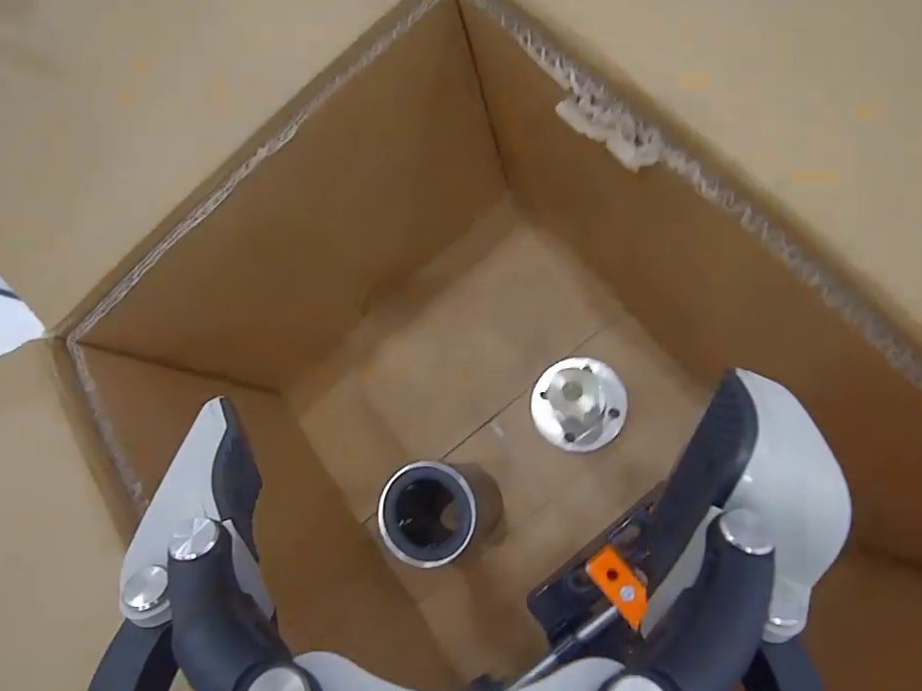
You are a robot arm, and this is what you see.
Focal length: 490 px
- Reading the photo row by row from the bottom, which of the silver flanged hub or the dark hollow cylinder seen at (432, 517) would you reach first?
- the dark hollow cylinder
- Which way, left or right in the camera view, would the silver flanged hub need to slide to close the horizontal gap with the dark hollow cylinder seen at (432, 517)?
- left
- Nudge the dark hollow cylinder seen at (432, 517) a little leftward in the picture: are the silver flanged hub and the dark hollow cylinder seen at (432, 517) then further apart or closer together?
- further apart
